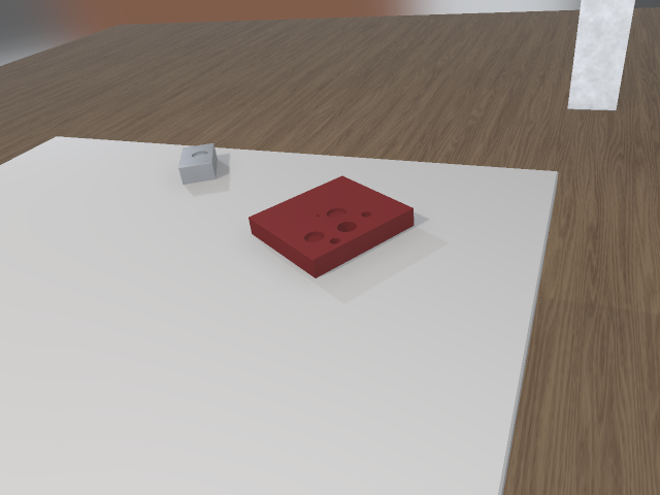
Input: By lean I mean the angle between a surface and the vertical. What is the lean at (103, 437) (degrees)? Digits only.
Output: 90
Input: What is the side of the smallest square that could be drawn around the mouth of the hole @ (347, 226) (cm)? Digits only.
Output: 2
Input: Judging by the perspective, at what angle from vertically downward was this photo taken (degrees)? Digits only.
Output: 57
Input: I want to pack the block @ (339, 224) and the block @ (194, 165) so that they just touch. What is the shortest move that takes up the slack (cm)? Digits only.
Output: 18
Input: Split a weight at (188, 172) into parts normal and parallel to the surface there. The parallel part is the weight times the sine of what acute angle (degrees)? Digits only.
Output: 89
